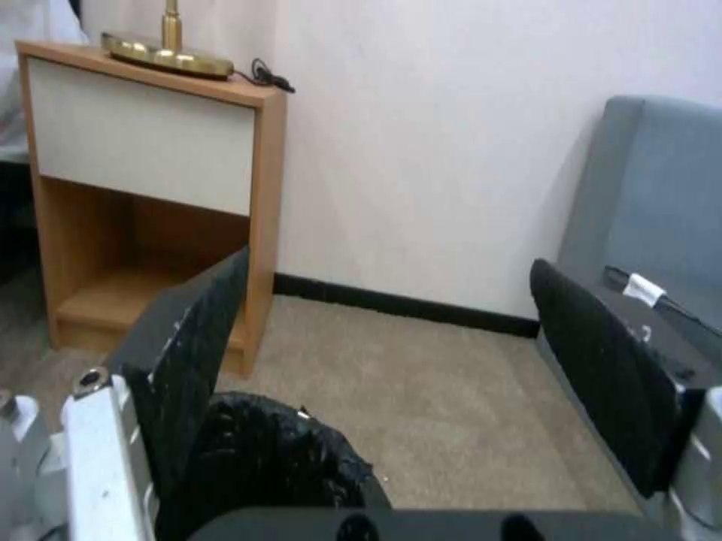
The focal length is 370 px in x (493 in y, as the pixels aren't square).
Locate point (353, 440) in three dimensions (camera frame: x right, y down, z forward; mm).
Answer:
(-14, 249, 716)

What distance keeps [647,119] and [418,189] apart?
0.54m

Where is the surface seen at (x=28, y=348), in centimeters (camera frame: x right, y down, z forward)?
(-66.6, 11.7, 72.8)

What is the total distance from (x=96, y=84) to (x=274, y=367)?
0.52 m

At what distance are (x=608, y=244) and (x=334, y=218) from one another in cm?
70.7

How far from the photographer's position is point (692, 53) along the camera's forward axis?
0.95 meters

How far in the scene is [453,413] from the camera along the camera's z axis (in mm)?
838

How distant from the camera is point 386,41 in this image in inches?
35.80

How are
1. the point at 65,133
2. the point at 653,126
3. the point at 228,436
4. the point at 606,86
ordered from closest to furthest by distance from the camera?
the point at 228,436 < the point at 65,133 < the point at 653,126 < the point at 606,86

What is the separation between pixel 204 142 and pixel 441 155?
613mm

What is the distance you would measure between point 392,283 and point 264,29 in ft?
2.00

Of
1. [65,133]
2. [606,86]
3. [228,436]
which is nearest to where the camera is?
[228,436]

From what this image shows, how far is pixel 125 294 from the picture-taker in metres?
0.81

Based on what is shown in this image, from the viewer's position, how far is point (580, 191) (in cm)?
103.1

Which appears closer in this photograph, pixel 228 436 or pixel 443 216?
pixel 228 436

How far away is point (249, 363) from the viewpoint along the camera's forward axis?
0.78 meters

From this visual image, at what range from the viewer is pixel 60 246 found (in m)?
0.71

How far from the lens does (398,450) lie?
2.371ft

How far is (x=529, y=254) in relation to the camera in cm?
110.2

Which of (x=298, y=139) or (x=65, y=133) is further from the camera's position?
(x=298, y=139)

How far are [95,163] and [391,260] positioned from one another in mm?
718

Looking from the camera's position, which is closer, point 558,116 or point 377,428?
point 377,428

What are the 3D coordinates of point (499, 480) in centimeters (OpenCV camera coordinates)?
(26.9, 30.8, 71.5)
